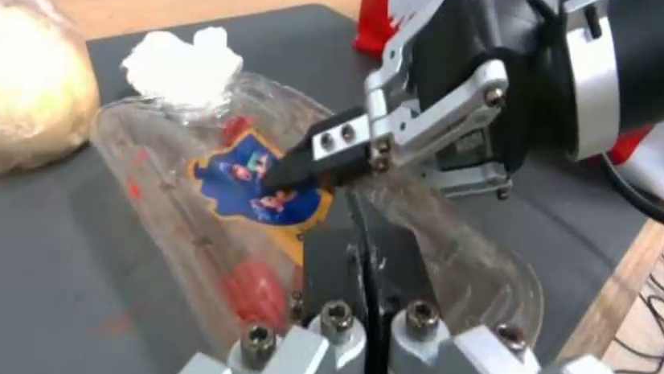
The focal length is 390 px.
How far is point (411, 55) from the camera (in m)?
0.145
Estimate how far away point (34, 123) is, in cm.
20.3
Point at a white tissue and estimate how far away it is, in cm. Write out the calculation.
Position in the image: (171, 70)
Endpoints: (126, 72), (242, 65)
Span in the image = sqrt((242 - 126)^2 + (72 - 65)^2) = 116 px
True span: about 8.0 cm
Depth = focal length * true span / span in the image = 390 * 8.0 / 116 = 26.9 cm
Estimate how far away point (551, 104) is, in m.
0.138
